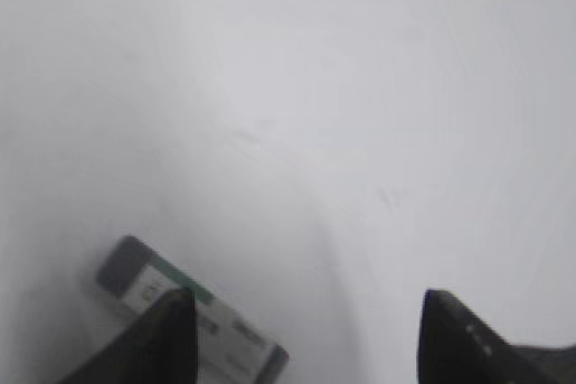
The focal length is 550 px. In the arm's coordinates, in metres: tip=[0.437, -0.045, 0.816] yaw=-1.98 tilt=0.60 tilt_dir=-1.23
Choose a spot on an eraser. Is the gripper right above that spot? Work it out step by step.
Eraser: at (230, 331)
Going straight down, the gripper lands at: (238, 307)
Error right in the image ≈ -0.003 m
Error up in the image ≈ -0.006 m
Image right, in the arm's axes = (cos(yaw), sin(yaw)) = (cos(-1.98), sin(-1.98)) = (-0.398, -0.917)
Image up, in the arm's axes = (-sin(yaw), cos(yaw)) = (0.917, -0.398)
Move = error right · image right + error up · image up = -0.003 · (-0.398, -0.917) + (-0.006) · (0.917, -0.398) = (-0.004, 0.005) m
New position = tip + move = (0.437, -0.045) + (-0.004, 0.005) = (0.433, -0.040) m
Length of the move = √((-0.004)² + 0.005²) = 0.006 m
Lined up (within 0.02 m)? 0.006 < 0.02, so yes
